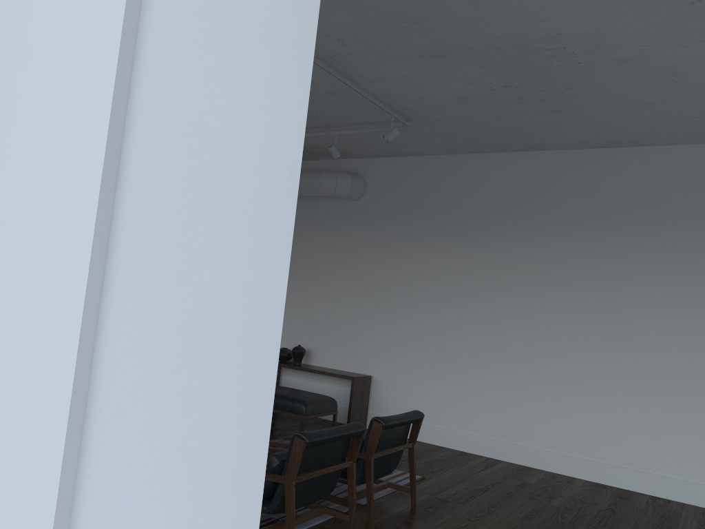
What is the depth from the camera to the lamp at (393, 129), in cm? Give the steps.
Edge pixels: (395, 116), (383, 140)
Actual span across the view ≈ 23.4 cm
Apparent span = √((395 - 383)² + (140 - 116)²) = 27 px
Focal length ≈ 610 px
Depth = focal length × actual span / apparent span = 610 × 23.4 / 27 = 528.7 cm
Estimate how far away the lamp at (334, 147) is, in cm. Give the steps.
Edge pixels: (334, 135), (338, 158)
Actual span across the view ≈ 24.4 cm
Apparent span = √((338 - 334)² + (158 - 135)²) = 23 px
Depth = focal length × actual span / apparent span = 610 × 24.4 / 23 = 647.1 cm
